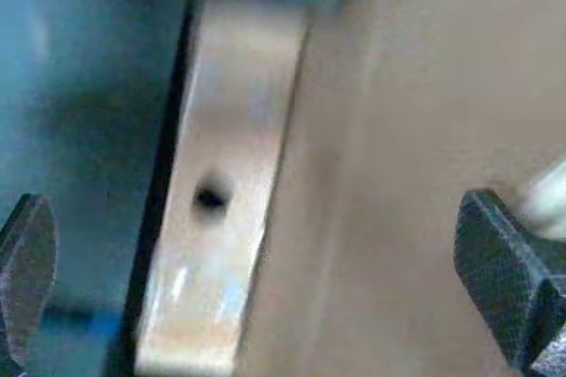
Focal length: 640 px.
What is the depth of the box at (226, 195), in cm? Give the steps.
True span: about 5.0 cm
Opposite edges: (169, 184), (268, 203)
Span in the image = sqrt((268 - 169)^2 + (203 - 184)^2) = 101 px
Distance from the camera = focal length * true span / span in the image = 640 * 5.0 / 101 = 31.7 cm
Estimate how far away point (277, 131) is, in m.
0.31
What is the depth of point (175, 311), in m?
0.32
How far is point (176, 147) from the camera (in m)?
0.30
